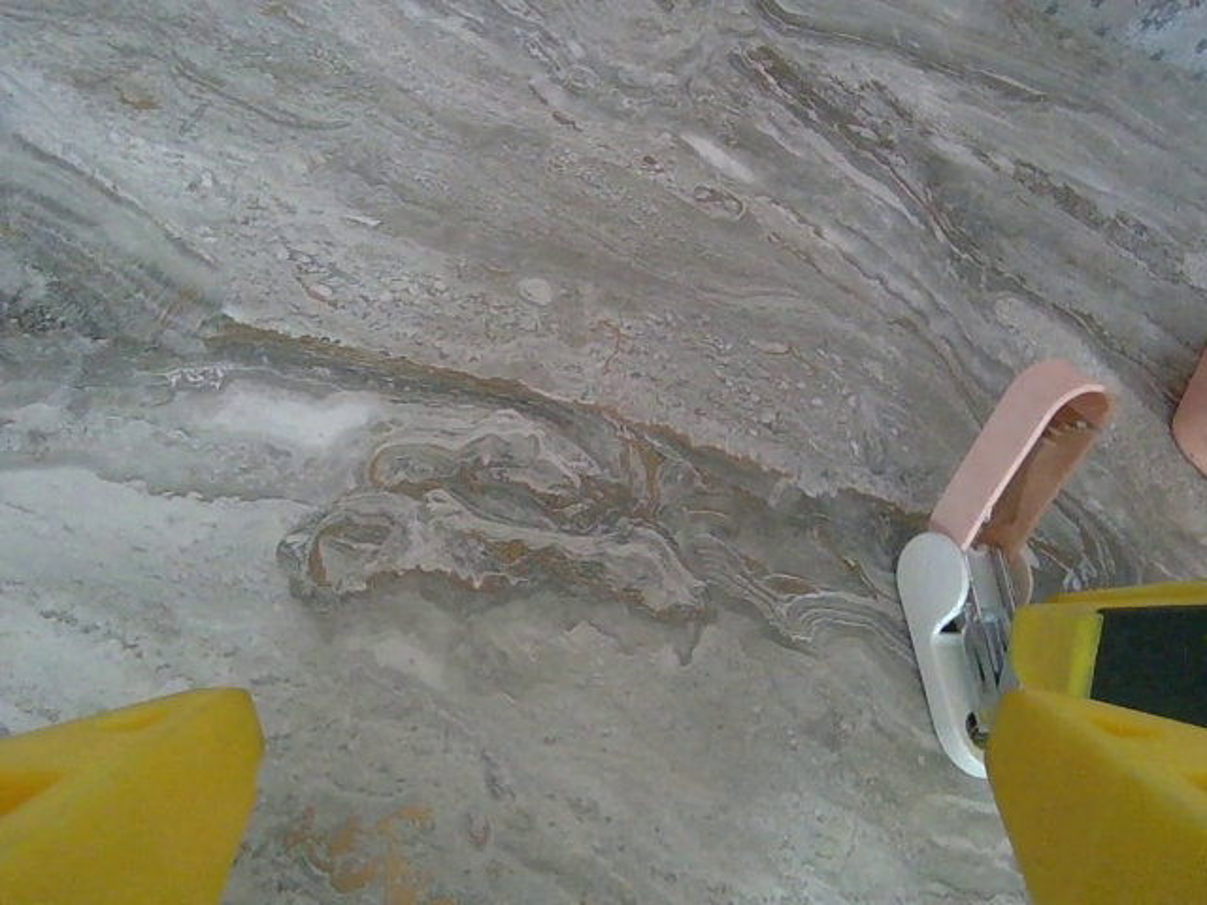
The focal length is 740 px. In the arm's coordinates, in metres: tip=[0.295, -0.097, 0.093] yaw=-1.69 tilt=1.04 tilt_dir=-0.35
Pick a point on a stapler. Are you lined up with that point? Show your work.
Stapler: at (968, 623)
Going straight down, the gripper lands at: (485, 801)
Error right in the picture ≈ 0.128 m
Error up in the picture ≈ 0.050 m
Picture right, in the arm's axes = (cos(yaw), sin(yaw)) = (cos(-1.69), sin(-1.69)) = (-0.119, -0.993)
Picture up, in the arm's axes = (-sin(yaw), cos(yaw)) = (0.993, -0.119)
Move = error right × picture right + error up × picture up = 0.128 × (-0.119, -0.993) + 0.050 × (0.993, -0.119) = (0.034, -0.133) m
Goal = tip + move = (0.295, -0.097) + (0.034, -0.133) = (0.329, -0.230) m
Length of the move = √(0.034² + (-0.133)²) = 0.137 m
Lined up (within 0.02 m)? 0.137 ≥ 0.02, so no
